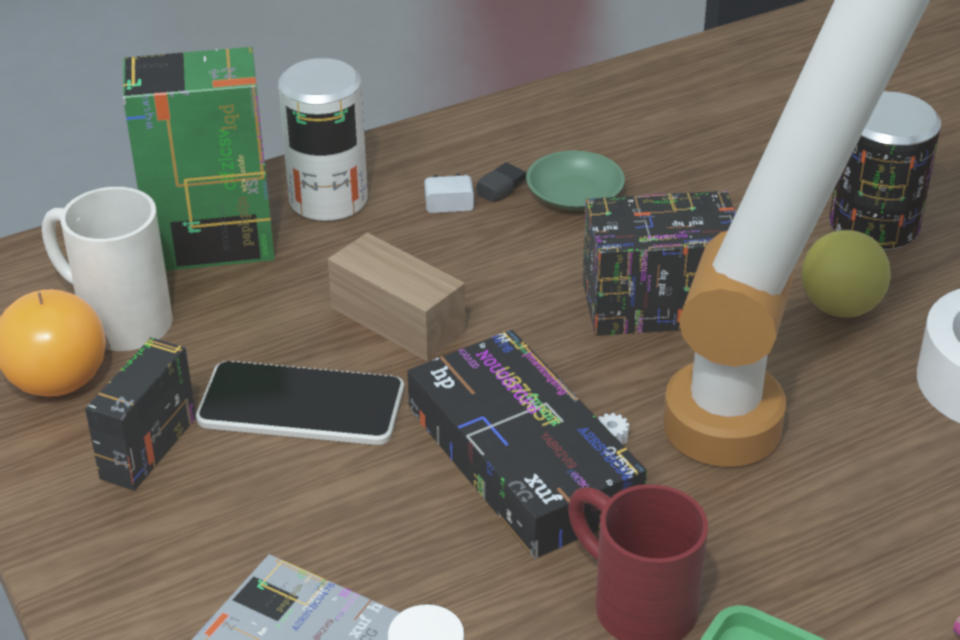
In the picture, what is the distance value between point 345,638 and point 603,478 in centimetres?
20.1

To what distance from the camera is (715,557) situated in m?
1.112

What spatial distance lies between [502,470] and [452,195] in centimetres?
35.2

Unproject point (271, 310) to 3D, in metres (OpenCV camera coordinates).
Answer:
(-0.162, -0.007, 1.315)

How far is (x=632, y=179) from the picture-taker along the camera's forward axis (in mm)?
1451

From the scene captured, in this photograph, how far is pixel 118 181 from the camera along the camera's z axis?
109.10 inches

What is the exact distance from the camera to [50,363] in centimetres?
119.4

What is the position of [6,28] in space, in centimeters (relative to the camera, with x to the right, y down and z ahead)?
(-88.7, -54.6, 316.3)

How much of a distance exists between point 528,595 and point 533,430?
12.0 centimetres

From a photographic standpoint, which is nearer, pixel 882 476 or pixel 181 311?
pixel 882 476

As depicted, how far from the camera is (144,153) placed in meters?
1.282

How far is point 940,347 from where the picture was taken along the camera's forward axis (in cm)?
120.2

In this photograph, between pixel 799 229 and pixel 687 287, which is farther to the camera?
pixel 687 287

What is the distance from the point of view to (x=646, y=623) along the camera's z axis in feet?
3.409

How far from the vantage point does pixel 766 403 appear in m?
1.177

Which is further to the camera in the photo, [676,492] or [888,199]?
[888,199]

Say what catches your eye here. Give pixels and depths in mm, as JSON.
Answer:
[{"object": "plug", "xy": [449, 194], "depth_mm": 1404}, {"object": "box", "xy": [200, 154], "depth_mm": 1290}]

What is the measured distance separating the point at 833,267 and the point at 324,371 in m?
0.387
